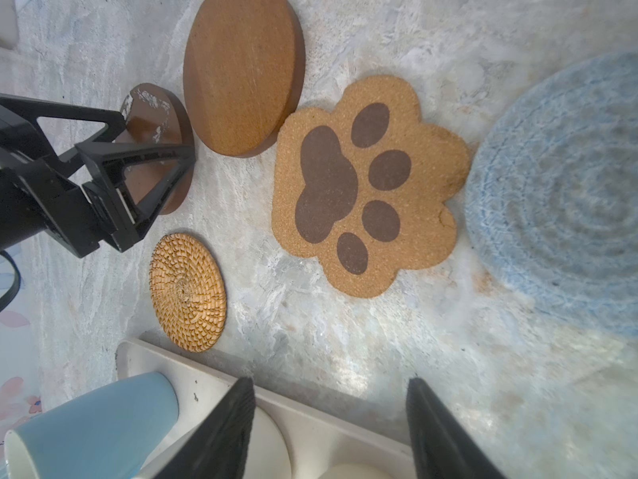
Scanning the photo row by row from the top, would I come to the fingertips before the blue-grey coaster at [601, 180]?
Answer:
No.
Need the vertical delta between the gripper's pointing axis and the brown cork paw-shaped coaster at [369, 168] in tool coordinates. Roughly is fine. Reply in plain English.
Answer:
From the hand camera's perspective, the brown cork paw-shaped coaster at [369, 168] is offset from the gripper centerline by 5 cm up.
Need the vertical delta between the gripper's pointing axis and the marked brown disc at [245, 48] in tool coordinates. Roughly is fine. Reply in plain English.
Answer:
From the hand camera's perspective, the marked brown disc at [245, 48] is offset from the gripper centerline by 11 cm up.
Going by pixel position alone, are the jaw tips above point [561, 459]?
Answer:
Yes.
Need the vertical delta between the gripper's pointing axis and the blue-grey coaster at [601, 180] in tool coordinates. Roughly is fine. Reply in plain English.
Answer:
From the hand camera's perspective, the blue-grey coaster at [601, 180] is offset from the gripper centerline by 6 cm up.
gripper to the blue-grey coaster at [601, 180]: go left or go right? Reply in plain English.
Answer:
For alignment with the blue-grey coaster at [601, 180], the direction of travel is right.
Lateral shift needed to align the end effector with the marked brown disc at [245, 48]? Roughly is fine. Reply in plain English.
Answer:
To line the gripper up with the marked brown disc at [245, 48], it needs to move 6 cm to the left.
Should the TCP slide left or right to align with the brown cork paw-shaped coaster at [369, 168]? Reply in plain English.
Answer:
Horizontally, the brown cork paw-shaped coaster at [369, 168] is offset from the gripper to the right.
